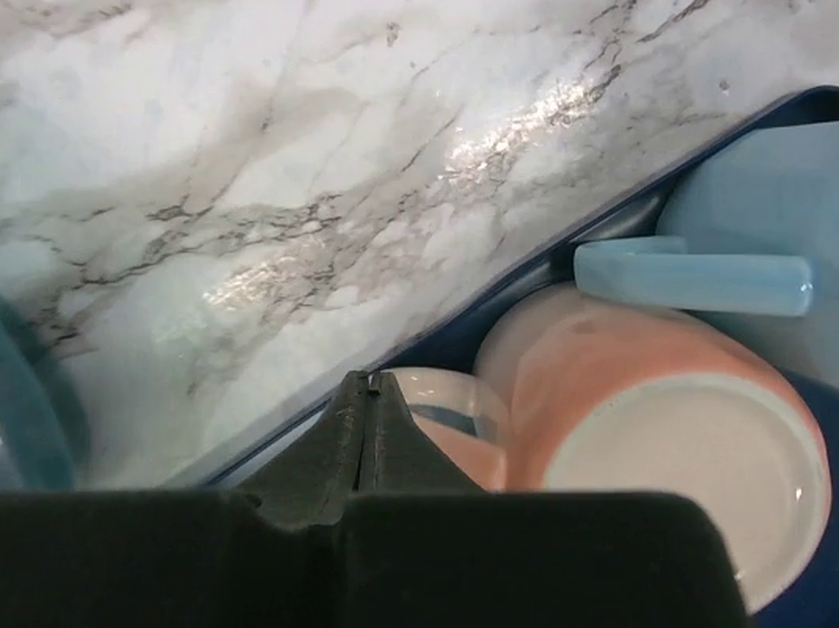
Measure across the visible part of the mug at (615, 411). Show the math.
Actual span ≈ 11.1 cm
Opposite edges: (482, 346), (827, 515)
Apparent span = √((827 - 482)² + (515 - 346)²) = 384 px
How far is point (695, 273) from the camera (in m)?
0.162
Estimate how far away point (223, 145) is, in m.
0.223
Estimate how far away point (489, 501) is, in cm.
3.4
